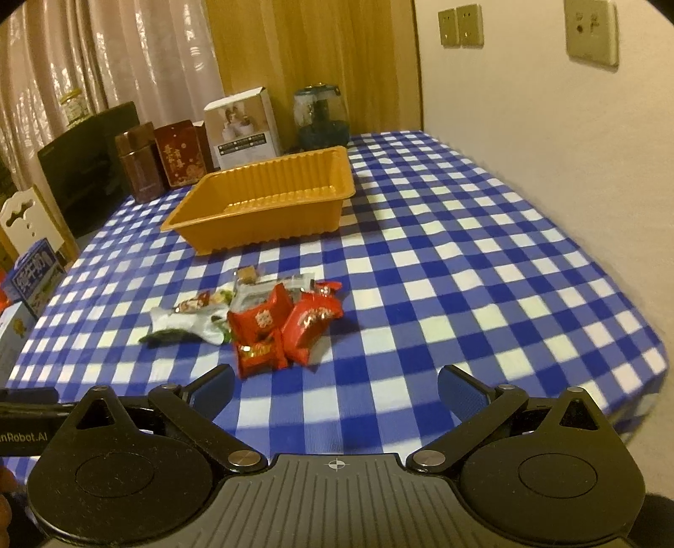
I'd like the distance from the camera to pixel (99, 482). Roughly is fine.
~0.04 metres
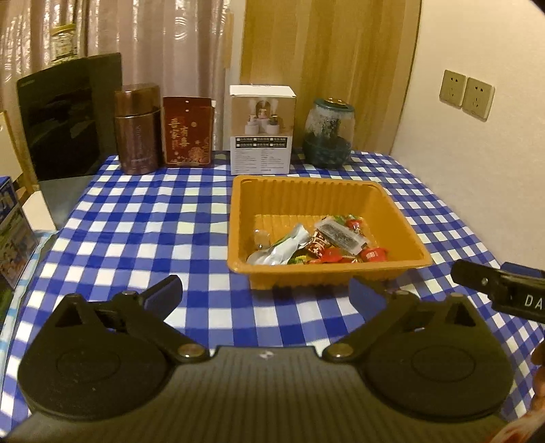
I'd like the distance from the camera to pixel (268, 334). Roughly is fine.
~0.27 metres
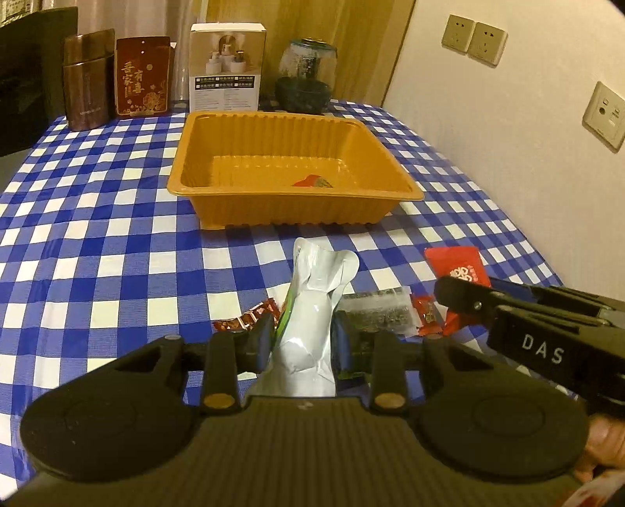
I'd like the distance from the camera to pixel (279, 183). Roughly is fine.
~0.39 metres
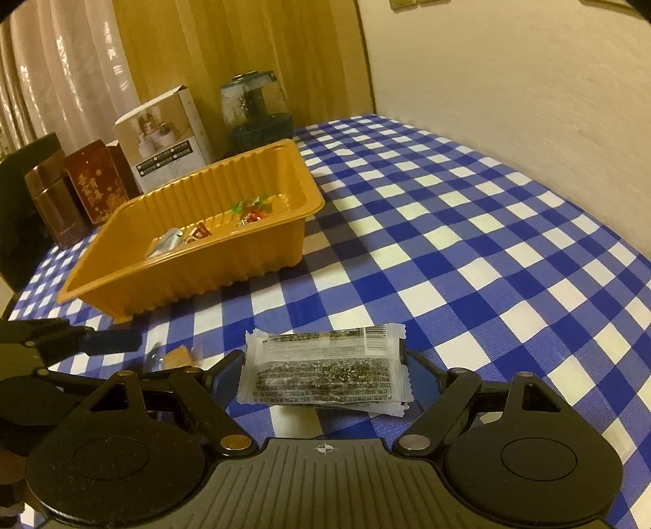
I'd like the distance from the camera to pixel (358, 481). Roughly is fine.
~0.05 metres
